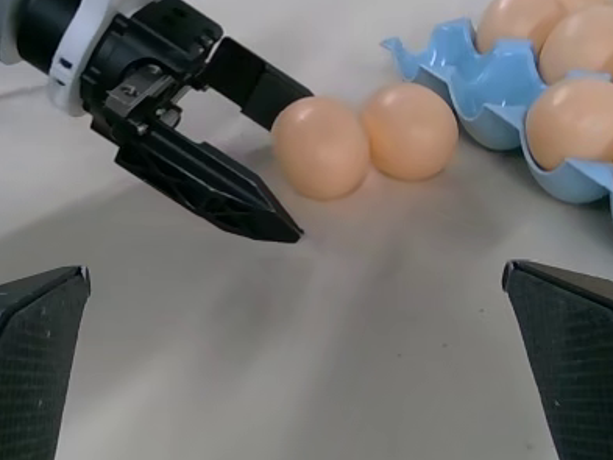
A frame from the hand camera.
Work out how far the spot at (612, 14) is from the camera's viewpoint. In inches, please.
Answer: The spot at (612, 14) sits about 12.0 in away.
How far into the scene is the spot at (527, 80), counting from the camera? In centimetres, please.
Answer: Depth: 30.7 cm.
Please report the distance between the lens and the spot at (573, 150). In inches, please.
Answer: It's about 9.8 in away.
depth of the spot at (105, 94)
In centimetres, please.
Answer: It's about 23.6 cm away.
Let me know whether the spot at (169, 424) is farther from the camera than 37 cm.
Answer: nope
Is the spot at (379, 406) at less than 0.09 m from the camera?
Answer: nope
